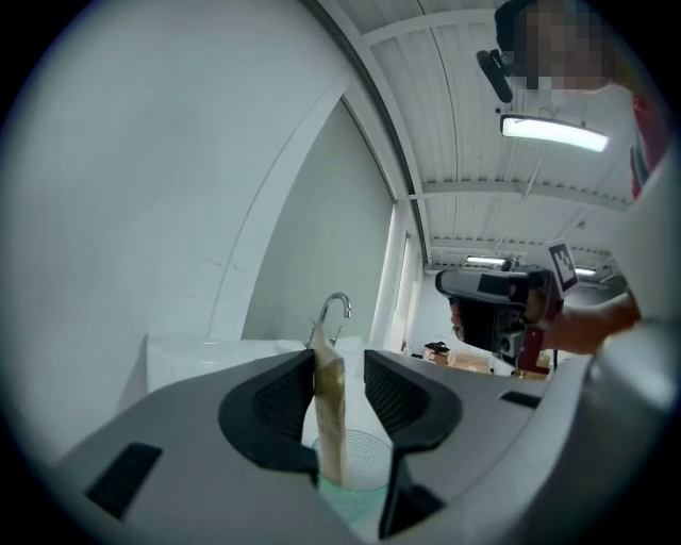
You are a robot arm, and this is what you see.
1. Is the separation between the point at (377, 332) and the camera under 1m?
nope
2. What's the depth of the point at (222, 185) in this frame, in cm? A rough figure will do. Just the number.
33
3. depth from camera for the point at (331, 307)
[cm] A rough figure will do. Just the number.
104
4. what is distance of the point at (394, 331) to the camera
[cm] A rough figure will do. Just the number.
268
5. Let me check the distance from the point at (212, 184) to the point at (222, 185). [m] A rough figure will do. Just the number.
0.03
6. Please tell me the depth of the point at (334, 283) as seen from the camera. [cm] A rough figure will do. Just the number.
105
